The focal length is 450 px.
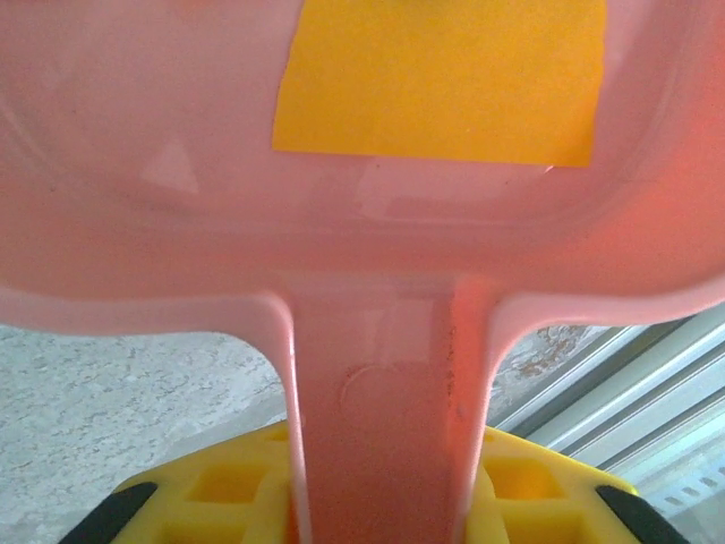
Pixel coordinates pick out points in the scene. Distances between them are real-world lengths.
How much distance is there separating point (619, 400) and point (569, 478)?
15.6cm

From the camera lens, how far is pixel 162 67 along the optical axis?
0.079 meters

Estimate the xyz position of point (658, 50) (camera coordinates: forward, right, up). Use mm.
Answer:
(82, 54, 42)

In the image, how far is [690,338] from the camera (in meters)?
0.184

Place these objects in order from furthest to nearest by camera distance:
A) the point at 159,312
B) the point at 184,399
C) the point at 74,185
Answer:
the point at 184,399, the point at 74,185, the point at 159,312

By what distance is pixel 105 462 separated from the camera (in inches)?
7.00

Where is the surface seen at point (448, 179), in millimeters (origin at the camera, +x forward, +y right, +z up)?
(86, 15, 18)

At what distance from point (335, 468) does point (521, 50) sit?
7.9 cm

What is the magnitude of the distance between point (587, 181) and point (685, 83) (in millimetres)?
24

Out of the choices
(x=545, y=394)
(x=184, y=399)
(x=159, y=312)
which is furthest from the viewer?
(x=545, y=394)

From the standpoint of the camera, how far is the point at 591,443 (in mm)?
214

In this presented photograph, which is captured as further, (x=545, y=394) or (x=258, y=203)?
(x=545, y=394)

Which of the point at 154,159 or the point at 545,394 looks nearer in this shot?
the point at 154,159

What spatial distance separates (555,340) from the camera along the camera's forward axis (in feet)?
0.549

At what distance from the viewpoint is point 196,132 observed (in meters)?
0.082

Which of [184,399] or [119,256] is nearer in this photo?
[119,256]

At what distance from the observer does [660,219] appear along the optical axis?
74mm

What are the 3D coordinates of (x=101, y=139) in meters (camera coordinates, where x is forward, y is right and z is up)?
(0.080, -0.049, 0.024)

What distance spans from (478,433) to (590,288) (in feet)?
0.083

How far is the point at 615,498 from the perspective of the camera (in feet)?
0.202

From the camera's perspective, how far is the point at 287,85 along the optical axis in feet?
0.267

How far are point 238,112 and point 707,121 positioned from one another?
8.3cm

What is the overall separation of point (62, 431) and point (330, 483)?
0.505 feet
